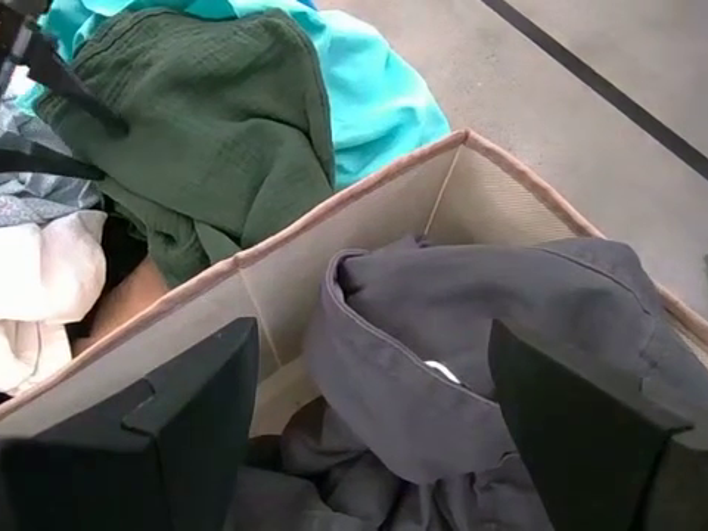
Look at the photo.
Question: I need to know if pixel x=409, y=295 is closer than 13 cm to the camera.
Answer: No

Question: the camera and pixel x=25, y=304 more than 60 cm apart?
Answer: No

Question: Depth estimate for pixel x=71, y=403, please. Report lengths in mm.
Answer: 215 mm

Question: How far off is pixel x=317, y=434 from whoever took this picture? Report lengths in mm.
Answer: 289 mm

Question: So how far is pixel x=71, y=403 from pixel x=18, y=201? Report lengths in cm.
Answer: 27.7 cm

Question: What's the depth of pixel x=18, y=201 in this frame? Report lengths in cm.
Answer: 40.4 cm

